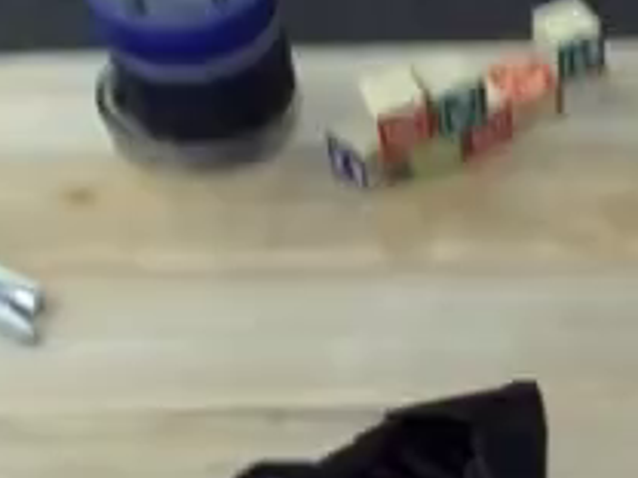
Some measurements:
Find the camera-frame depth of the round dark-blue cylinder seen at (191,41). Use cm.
Roughly 60.3 cm.
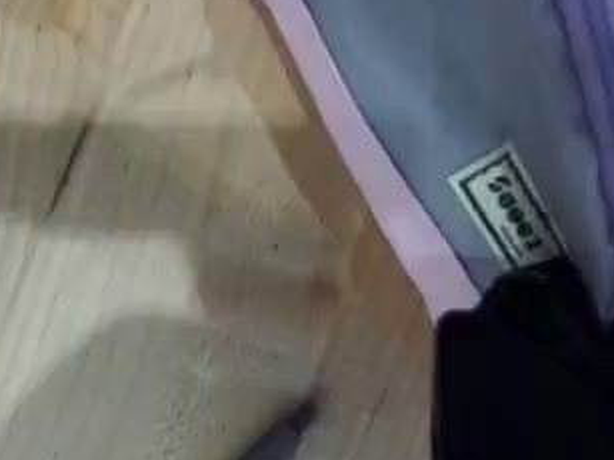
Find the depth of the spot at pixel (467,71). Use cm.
Roughly 18.0 cm.
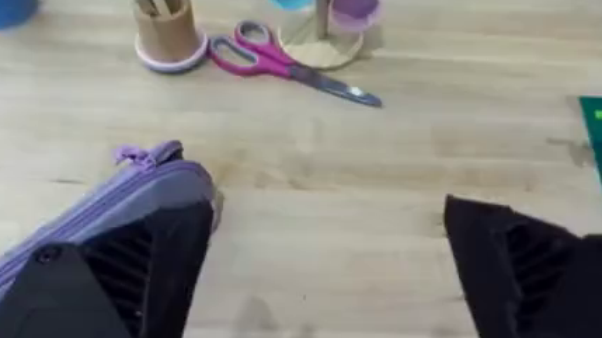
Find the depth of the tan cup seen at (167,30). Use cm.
Roughly 53.6 cm.
